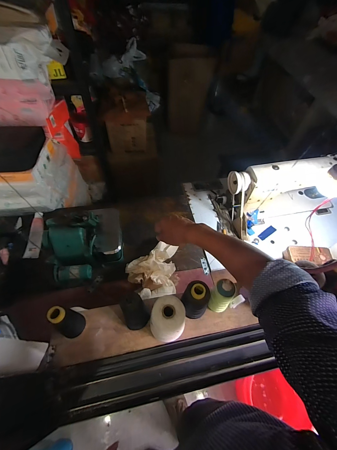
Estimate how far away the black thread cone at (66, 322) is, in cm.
41.6
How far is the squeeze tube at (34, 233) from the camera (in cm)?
81.7
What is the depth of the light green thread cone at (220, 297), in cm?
44.9
